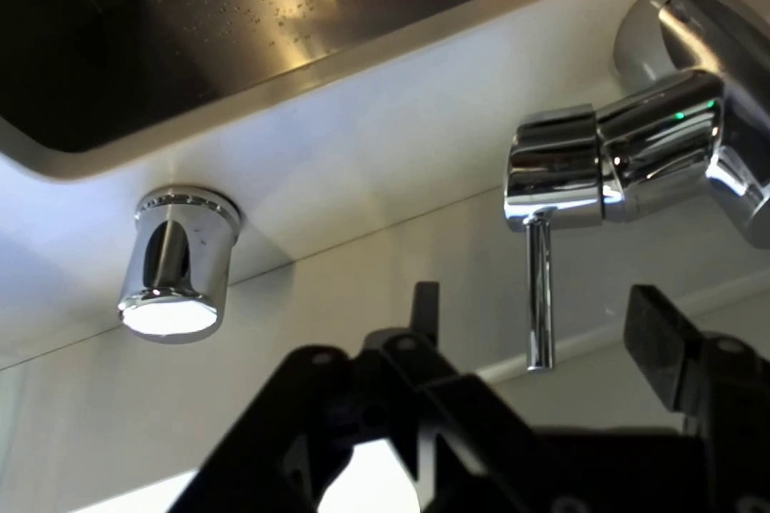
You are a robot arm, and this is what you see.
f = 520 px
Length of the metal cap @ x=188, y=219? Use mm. 72 millimeters
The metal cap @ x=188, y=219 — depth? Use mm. 238 millimeters
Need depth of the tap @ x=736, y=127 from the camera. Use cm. 18.2 centimeters
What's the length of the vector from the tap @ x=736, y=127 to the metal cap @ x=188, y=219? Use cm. 22.6 centimeters
